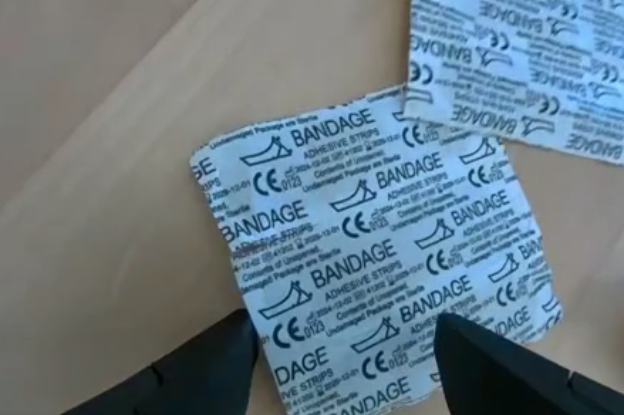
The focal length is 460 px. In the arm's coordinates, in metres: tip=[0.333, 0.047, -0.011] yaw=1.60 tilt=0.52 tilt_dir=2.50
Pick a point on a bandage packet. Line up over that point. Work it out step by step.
Bandage packet: pixel (374, 267)
Where the gripper would land: (343, 330)
Error right in the image ≈ 0.006 m
Error up in the image ≈ 0.015 m
Image right, in the arm's axes = (cos(yaw), sin(yaw)) = (cos(1.60), sin(1.60)) = (-0.029, 1.000)
Image up, in the arm's axes = (-sin(yaw), cos(yaw)) = (-1.000, -0.029)
Move = error right · image right + error up · image up = 0.006 · (-0.029, 1.000) + 0.015 · (-1.000, -0.029) = (-0.015, 0.006) m
New position = tip + move = (0.333, 0.047) + (-0.015, 0.006) = (0.318, 0.053) m
Distance to move = √((-0.015)² + 0.006²) = 0.016 m
Lined up already (within 0.02 m)? 0.016 < 0.02, so yes
